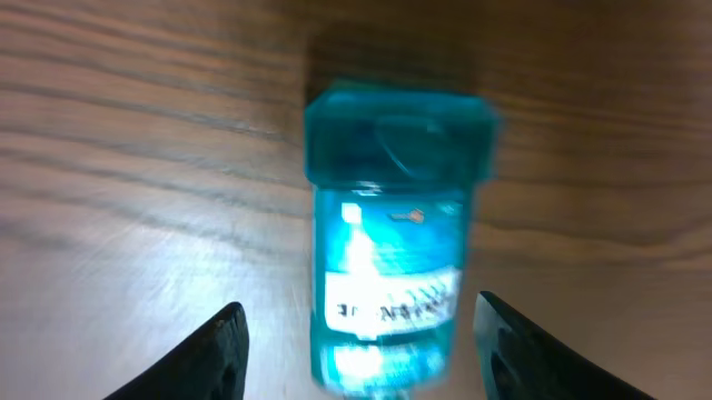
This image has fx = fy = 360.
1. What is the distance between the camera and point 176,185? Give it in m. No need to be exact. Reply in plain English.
0.15 meters from the camera.
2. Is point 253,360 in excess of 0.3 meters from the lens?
No.
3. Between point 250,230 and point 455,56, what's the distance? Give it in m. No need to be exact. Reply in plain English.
approx 0.12 meters
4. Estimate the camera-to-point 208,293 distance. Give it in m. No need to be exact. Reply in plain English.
Roughly 0.17 meters from the viewpoint.
